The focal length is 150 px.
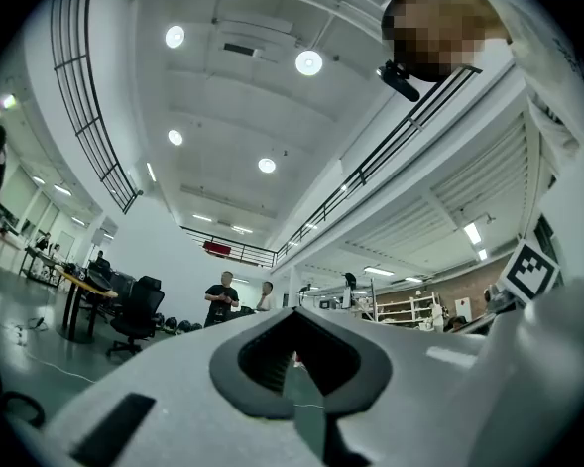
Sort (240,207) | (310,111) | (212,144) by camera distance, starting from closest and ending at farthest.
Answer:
(310,111)
(212,144)
(240,207)

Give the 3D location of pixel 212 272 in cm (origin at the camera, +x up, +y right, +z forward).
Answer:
(-112.8, -231.9, 400.5)

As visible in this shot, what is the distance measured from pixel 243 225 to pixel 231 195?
2.381m

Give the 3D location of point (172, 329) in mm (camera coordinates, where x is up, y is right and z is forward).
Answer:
(-2274, -2841, 2601)

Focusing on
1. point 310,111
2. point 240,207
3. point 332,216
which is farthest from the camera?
point 240,207

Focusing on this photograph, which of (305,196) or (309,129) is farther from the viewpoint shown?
(305,196)

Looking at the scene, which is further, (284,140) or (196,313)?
(284,140)

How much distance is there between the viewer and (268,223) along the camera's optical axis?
8.436m

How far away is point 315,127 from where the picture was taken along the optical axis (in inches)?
156.76

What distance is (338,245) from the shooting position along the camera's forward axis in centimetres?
285.2

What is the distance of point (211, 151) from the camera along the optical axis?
4833 mm

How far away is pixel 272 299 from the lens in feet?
7.989

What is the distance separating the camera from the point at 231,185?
20.653 ft

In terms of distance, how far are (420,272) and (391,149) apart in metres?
4.438

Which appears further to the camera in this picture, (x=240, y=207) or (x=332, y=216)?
(x=240, y=207)

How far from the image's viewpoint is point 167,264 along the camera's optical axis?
10.894 feet

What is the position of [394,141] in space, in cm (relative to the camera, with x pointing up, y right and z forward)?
(151.3, 166.5, 195.7)

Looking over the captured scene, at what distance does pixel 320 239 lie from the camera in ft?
9.993

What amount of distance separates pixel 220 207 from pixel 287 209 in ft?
12.459

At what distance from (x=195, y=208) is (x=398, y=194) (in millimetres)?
9250

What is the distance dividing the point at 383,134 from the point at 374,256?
2.742 metres

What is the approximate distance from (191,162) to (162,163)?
4.618 feet

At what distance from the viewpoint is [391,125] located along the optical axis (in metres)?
2.260
